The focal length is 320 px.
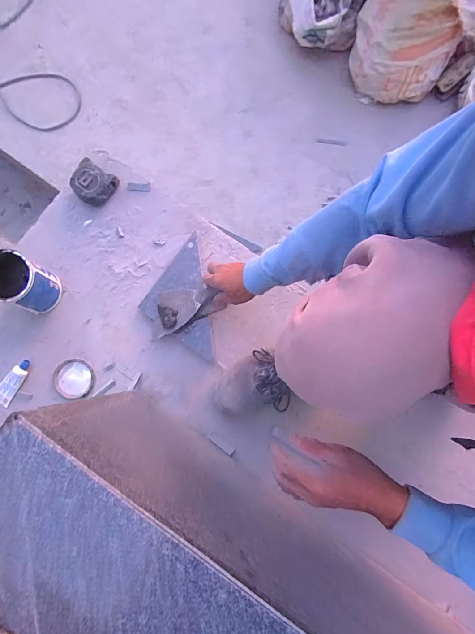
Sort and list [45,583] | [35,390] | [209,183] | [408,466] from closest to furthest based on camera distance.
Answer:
[45,583] < [35,390] < [408,466] < [209,183]

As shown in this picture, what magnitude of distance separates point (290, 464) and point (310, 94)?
5.459 ft

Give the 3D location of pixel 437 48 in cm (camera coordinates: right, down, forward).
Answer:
(75.0, -100.1, 141.4)

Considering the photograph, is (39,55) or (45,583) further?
(39,55)

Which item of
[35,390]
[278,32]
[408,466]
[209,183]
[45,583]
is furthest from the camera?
[278,32]

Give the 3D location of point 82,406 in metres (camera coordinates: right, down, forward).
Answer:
(-0.186, 0.109, 0.362)

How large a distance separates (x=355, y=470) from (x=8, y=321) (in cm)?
75.6

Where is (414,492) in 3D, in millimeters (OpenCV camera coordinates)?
(199, 201, 358)

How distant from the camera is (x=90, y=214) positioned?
2.474ft

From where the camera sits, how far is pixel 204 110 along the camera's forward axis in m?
1.537

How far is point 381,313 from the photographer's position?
23.4cm

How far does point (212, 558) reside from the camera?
0.798 feet

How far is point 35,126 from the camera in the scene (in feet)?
4.876

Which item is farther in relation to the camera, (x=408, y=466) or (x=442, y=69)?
(x=442, y=69)

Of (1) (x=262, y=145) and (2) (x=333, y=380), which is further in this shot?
(1) (x=262, y=145)

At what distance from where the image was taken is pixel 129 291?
722mm

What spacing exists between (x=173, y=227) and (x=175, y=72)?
3.888ft

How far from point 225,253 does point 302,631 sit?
0.660m

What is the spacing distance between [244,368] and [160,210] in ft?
1.349

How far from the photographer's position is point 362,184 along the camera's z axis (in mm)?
397

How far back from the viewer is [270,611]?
0.765 ft

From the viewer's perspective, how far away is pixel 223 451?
0.637m

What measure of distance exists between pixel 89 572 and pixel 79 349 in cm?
54.1
